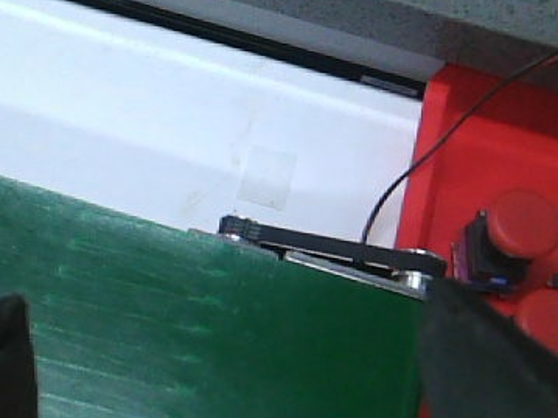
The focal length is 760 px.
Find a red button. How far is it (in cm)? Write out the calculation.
Pixel: (523, 218)
Edges: (524, 190), (524, 258)
Span in pixels = 258 - 190 = 68 px
Physical span: about 3.5 cm
Depth = focal length * physical span / span in pixels = 760 * 3.5 / 68 = 39.1 cm
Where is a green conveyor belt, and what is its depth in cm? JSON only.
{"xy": [229, 384], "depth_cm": 34.9}
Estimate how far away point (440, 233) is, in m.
0.462
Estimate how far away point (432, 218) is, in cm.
46.7
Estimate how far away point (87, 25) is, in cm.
53.0
